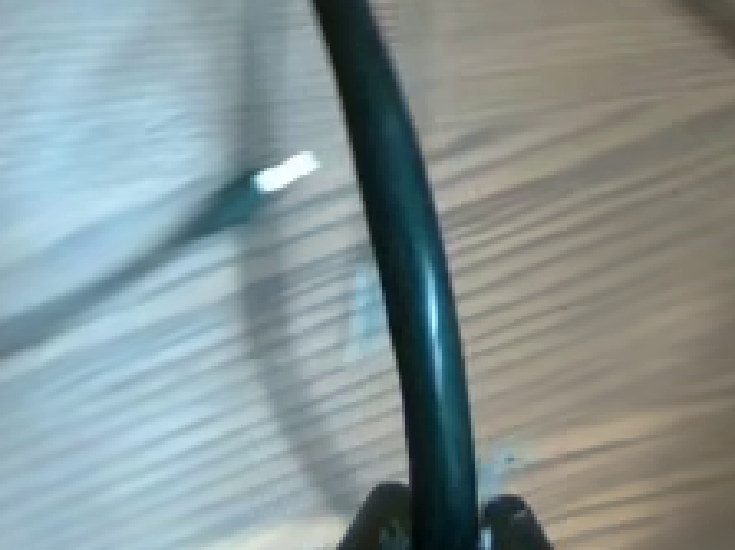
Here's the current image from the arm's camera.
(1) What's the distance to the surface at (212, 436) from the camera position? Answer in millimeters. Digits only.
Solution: 364
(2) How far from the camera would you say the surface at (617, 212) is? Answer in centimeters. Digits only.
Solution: 42.7
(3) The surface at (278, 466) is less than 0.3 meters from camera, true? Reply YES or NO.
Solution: NO
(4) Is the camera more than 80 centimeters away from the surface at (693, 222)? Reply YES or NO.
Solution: NO
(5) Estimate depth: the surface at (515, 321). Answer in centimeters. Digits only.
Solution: 40.8
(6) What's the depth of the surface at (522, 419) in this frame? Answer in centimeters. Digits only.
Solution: 40.9
